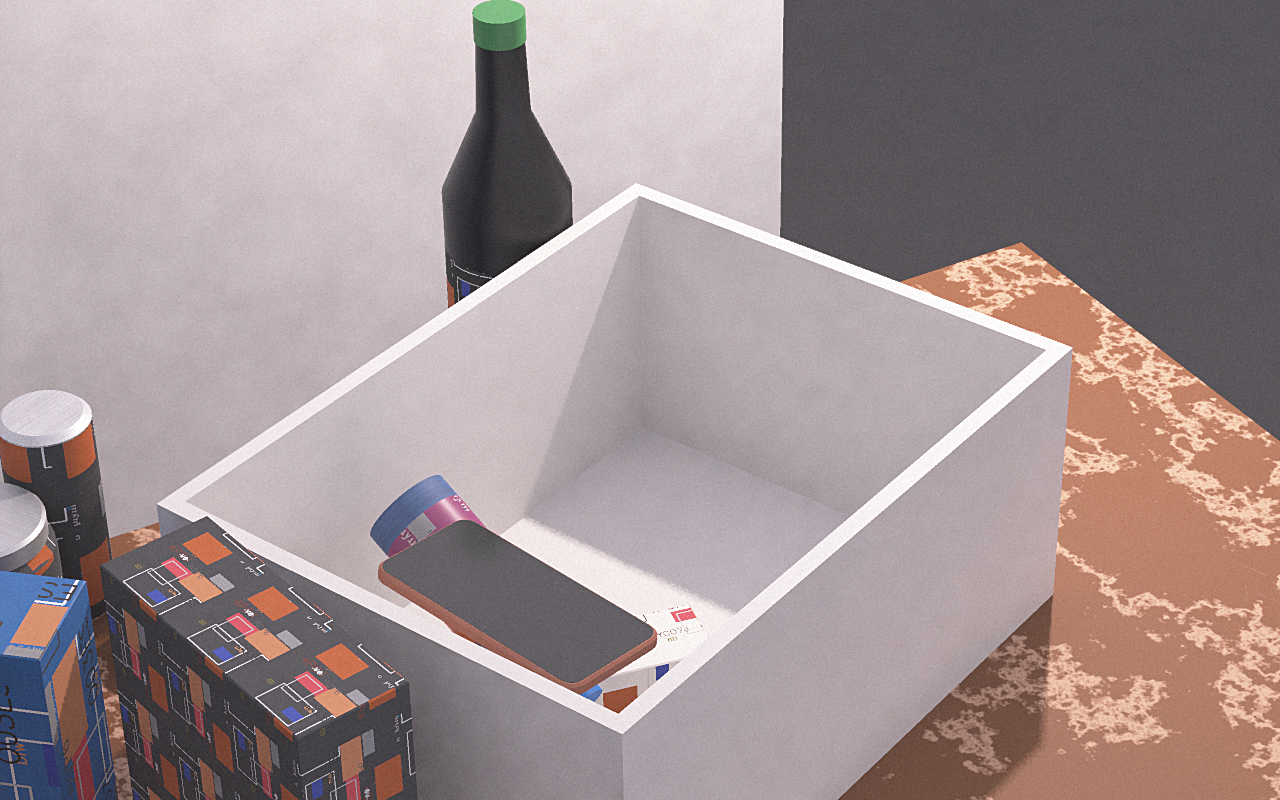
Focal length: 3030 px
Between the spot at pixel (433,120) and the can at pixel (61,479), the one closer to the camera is the can at pixel (61,479).
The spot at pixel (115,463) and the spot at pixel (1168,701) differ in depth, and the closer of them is the spot at pixel (1168,701).
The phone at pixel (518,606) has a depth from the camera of 1.54 meters.
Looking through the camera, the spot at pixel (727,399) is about 1.83 meters away.
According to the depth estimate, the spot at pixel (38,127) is 2.02 meters from the camera.
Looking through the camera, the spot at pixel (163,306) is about 2.14 meters away.
